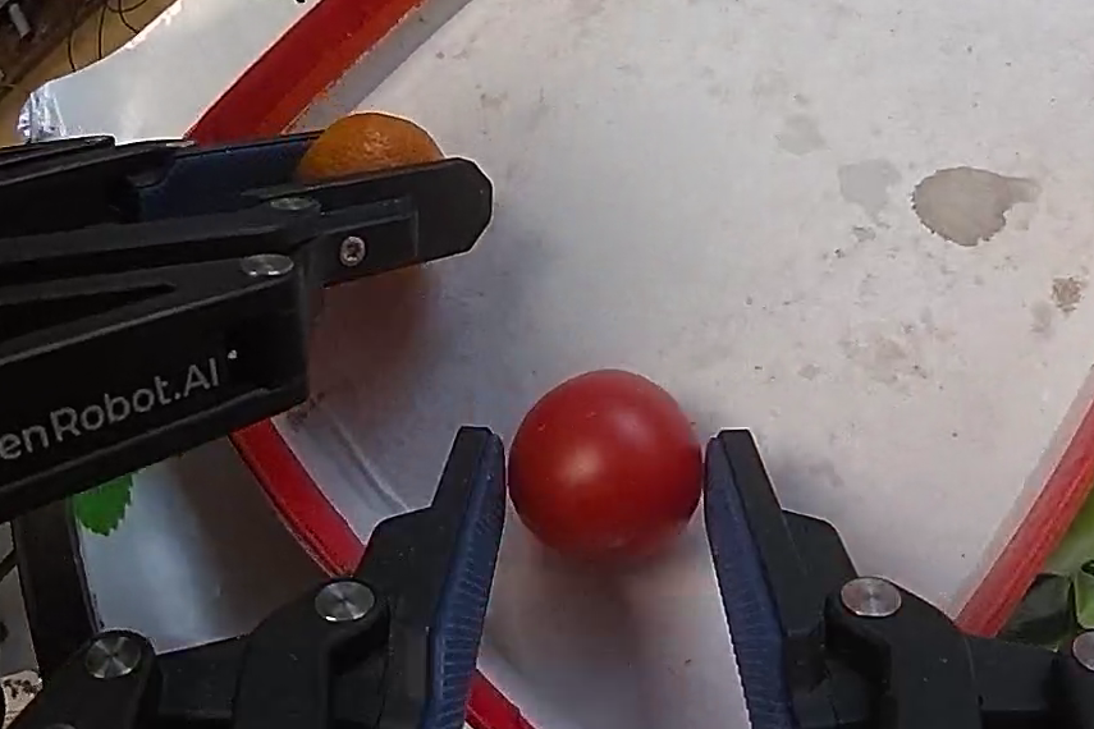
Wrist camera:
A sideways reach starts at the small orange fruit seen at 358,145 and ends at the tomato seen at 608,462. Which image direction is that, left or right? right
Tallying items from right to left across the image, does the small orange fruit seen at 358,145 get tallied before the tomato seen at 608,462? no
